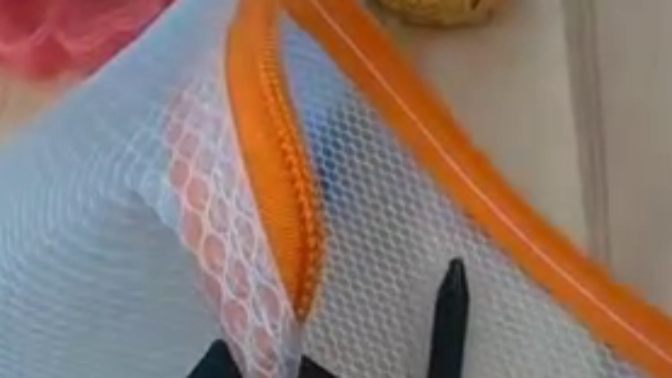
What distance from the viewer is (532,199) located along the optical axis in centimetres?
27.2

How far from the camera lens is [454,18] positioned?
0.959ft

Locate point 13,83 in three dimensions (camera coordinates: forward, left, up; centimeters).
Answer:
(30.6, 13.1, 4.4)

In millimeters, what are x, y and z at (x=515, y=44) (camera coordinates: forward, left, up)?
(300, -61, 51)

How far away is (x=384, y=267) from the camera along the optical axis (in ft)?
0.836

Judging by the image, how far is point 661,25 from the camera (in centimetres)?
30.0

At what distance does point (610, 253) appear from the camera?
0.263m

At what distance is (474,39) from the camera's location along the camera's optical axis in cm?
30.1

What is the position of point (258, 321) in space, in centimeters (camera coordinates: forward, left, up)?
(9.7, 1.0, -1.6)

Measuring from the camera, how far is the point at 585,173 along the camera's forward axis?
0.905 feet

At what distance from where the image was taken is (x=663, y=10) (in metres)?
0.303

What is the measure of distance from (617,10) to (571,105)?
0.140 ft

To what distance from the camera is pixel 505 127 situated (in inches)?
11.21
